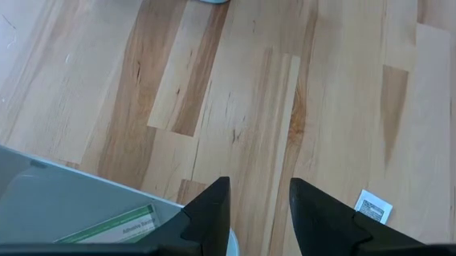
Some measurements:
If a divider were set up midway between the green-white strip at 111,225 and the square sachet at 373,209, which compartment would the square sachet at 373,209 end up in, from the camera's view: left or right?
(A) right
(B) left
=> A
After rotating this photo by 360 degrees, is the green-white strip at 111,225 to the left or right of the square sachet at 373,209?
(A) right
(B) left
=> B
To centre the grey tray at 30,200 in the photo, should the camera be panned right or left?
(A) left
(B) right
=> A
